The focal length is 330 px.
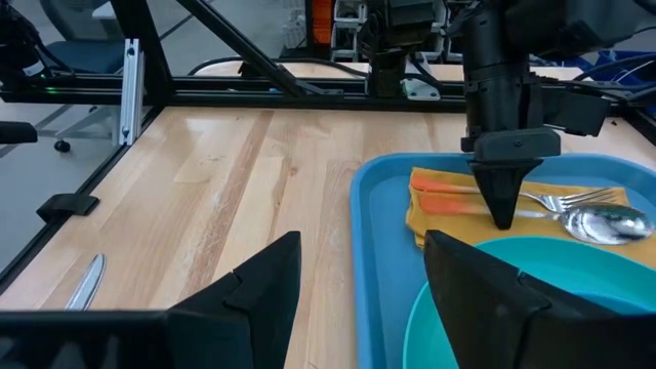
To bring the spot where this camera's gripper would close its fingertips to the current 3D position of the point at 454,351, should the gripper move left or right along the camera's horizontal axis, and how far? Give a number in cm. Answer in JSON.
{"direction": "right", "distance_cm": 2.2}

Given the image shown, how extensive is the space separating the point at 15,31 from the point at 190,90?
26.9 centimetres

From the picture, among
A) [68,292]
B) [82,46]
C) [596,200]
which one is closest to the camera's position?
[68,292]

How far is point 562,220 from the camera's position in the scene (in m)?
0.34

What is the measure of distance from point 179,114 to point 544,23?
1.606ft

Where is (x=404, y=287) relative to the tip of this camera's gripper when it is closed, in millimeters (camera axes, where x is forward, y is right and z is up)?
(190, 57, -72)

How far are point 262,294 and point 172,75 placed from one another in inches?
23.79

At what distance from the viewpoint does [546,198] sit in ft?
1.20

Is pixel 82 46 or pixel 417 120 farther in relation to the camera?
pixel 82 46

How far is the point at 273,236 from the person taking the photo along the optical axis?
34.3 centimetres

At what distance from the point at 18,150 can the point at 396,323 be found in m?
2.53

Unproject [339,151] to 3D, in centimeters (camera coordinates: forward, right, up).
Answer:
(44.8, 1.3, 4.9)

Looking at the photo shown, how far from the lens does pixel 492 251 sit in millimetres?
297

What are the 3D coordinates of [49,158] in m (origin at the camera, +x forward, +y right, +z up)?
(1.861, -1.592, 0.167)

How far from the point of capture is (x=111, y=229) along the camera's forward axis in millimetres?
353

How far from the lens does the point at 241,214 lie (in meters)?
0.37

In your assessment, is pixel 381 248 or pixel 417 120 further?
pixel 417 120

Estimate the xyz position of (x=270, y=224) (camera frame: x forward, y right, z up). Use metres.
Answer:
(0.355, -0.064, -0.040)

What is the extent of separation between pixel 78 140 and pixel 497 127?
2.39 m

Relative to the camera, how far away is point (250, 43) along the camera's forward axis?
0.48 meters

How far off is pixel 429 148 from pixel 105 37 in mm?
2205

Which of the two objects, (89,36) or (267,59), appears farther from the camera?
(89,36)

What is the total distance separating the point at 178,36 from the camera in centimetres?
322.3

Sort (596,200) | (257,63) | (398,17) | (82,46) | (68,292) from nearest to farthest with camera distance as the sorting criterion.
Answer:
1. (68,292)
2. (596,200)
3. (398,17)
4. (257,63)
5. (82,46)

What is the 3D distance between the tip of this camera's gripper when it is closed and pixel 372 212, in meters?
0.26

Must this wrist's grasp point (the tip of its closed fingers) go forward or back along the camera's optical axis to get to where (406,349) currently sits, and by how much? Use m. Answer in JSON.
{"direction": "forward", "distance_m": 0.122}

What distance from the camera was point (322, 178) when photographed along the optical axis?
0.41 m
